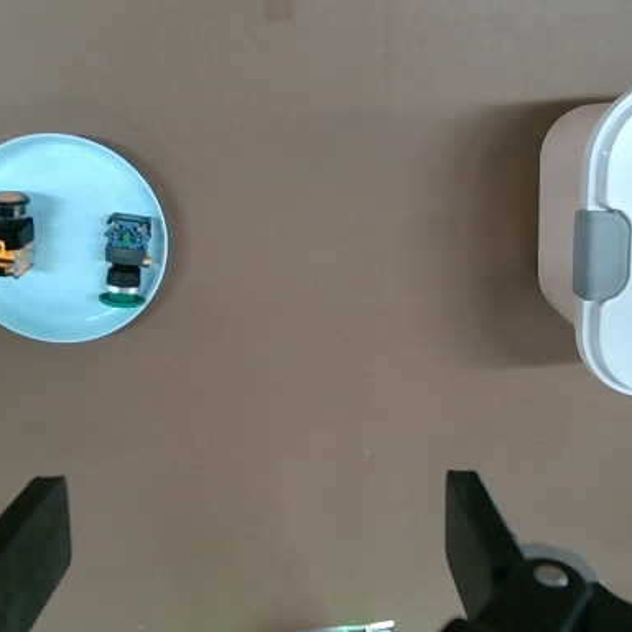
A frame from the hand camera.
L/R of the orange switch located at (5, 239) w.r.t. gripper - Left
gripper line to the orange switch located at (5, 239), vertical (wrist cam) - 3.5cm up
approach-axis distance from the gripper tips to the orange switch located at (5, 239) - 36.0cm
